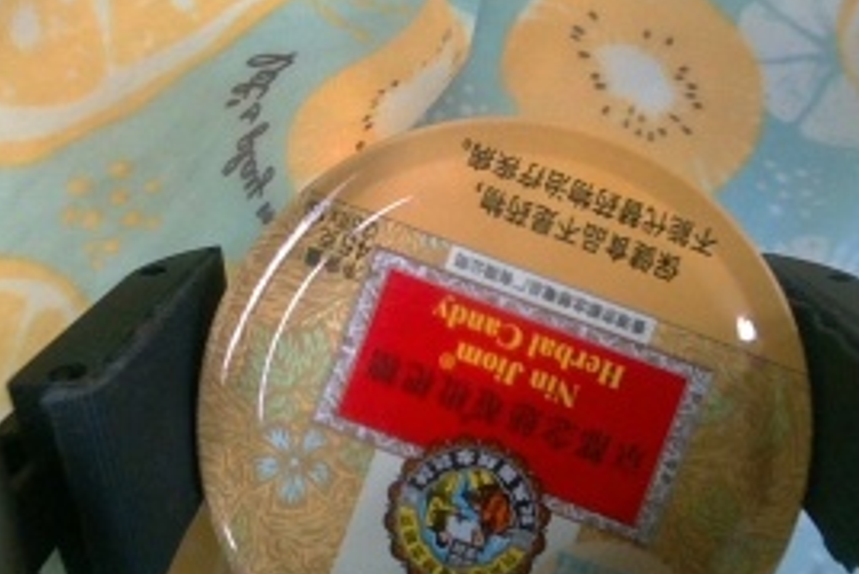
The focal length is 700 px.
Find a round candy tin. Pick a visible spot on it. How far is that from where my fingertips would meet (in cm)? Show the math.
Where the fingertips would meet: at (469, 329), depth ≈ 10.8 cm
Round candy tin: at (508, 415), depth ≈ 7.2 cm
Ahead = object depth - fingertip depth = 7.2 - 10.8 = -3.6 cm
Right of the fingertips ≈ 0.2 cm
Down from the fingertips ≈ 1.0 cm
Straight-line distance = sqrt(ahead^2 + right^2 + down^2) = sqrt((-3.6)^2 + 0.2^2 + 1.0^2) = 3.7 cm
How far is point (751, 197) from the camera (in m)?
0.124
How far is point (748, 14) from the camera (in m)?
0.132
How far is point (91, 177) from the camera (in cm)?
11.5
